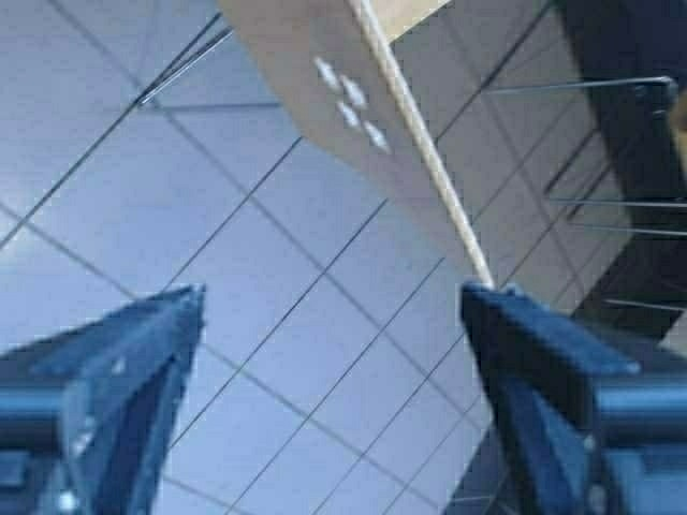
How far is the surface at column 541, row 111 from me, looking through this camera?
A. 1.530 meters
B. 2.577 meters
A.
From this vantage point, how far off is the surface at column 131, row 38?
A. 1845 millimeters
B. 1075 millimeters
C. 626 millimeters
B.
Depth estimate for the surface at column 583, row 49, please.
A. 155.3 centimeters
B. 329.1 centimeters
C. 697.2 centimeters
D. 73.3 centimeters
A.
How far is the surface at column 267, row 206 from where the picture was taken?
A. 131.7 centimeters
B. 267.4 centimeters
A.
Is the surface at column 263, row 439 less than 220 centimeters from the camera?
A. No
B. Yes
B.
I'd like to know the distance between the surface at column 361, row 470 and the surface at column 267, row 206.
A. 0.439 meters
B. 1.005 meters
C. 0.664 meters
C.
